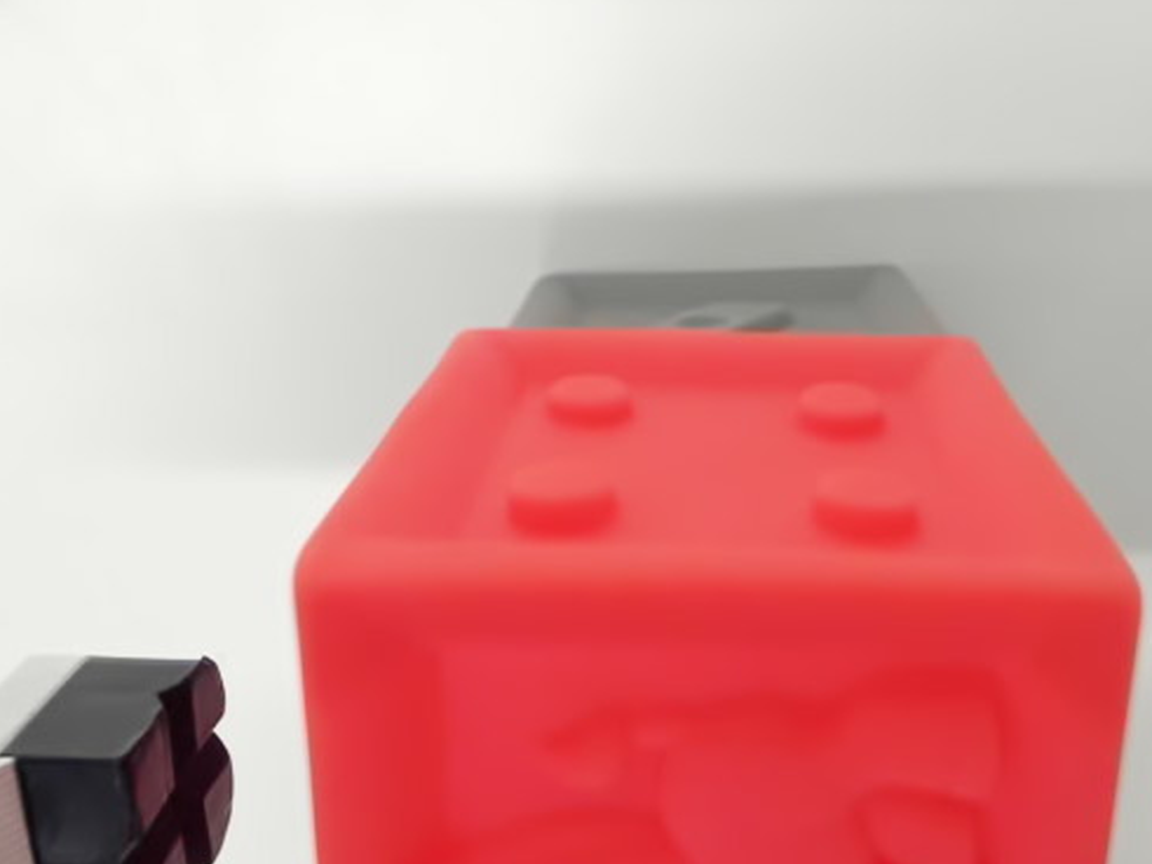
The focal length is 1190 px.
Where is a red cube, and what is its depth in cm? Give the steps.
Position in the image: (712, 637)
Opposite edges: (301, 636), (1134, 636)
Span in pixels = 1134 - 301 = 833 px
Physical span ~ 5.5 cm
Distance = focal length * physical span / span in pixels = 1190 * 5.5 / 833 = 7.9 cm
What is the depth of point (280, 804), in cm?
20.3
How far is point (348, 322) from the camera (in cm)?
18.0
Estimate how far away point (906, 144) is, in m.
0.172
